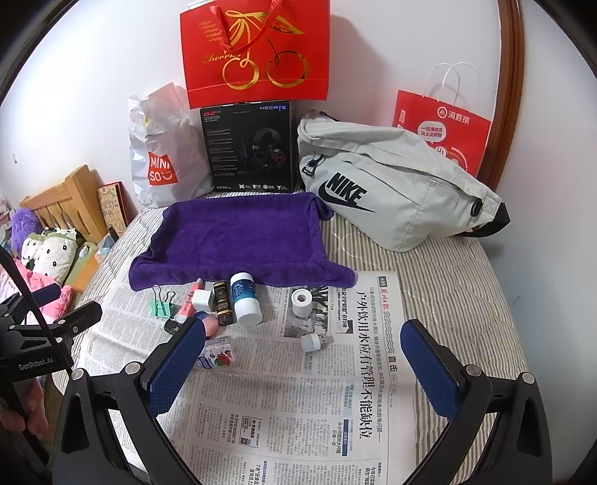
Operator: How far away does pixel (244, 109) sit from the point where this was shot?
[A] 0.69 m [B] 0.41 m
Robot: [B] 0.41 m
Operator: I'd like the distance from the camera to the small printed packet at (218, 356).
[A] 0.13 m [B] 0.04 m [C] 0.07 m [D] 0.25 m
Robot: [D] 0.25 m
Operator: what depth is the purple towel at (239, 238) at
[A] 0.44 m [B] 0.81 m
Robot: [A] 0.44 m
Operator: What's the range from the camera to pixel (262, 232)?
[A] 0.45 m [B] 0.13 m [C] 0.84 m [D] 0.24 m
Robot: [A] 0.45 m
